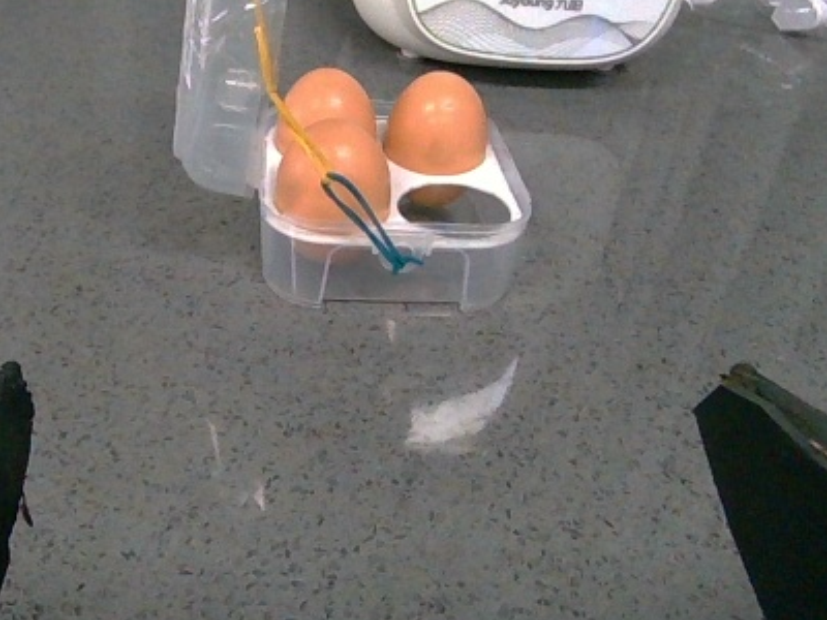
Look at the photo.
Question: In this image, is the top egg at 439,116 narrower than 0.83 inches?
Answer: no

